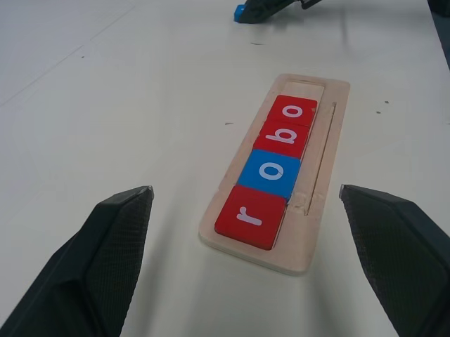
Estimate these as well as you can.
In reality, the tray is 56 mm wide.
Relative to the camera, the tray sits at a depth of 156 mm.
